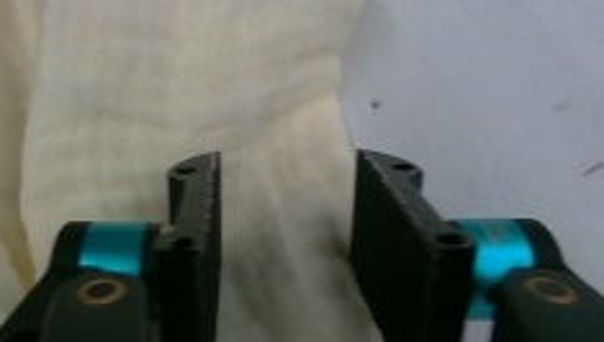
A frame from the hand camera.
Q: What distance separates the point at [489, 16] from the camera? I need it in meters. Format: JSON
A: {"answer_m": 0.133}
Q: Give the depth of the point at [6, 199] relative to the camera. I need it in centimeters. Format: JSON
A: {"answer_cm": 10.3}
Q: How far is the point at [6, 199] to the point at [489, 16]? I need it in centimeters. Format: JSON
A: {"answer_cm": 11.1}
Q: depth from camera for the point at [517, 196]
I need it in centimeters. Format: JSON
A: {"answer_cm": 11.5}
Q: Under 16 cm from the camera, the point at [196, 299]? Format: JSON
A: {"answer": true}
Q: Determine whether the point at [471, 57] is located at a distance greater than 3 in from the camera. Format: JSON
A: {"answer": true}
